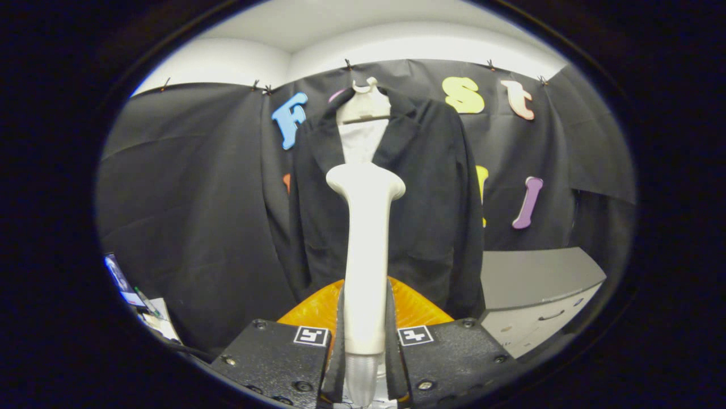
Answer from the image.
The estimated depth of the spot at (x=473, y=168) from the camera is 32.7 cm.
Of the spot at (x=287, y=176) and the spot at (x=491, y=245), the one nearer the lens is the spot at (x=491, y=245).
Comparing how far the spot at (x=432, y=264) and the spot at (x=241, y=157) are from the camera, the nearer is the spot at (x=432, y=264).
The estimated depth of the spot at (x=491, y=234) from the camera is 69.0 cm.
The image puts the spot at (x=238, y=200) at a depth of 76.1 cm.
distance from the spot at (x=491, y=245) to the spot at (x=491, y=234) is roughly 6.1 cm
